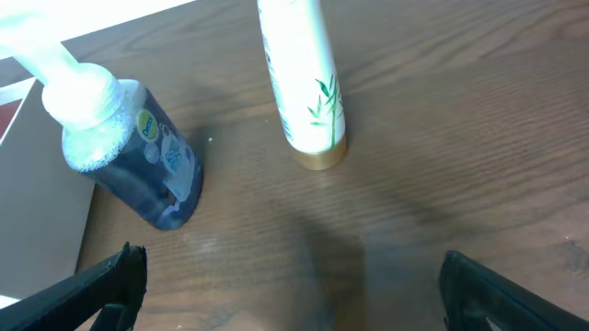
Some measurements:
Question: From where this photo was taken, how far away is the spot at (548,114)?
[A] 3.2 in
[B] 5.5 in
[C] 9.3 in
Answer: [C] 9.3 in

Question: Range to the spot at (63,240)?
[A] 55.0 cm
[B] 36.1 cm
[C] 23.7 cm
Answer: [C] 23.7 cm

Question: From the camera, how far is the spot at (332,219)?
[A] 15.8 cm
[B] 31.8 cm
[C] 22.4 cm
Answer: [C] 22.4 cm

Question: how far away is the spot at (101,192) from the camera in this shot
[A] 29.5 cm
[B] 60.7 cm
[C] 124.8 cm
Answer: [A] 29.5 cm

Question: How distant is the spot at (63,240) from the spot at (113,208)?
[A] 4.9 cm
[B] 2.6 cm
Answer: [A] 4.9 cm

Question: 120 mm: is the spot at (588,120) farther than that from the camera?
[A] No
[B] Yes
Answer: [B] Yes

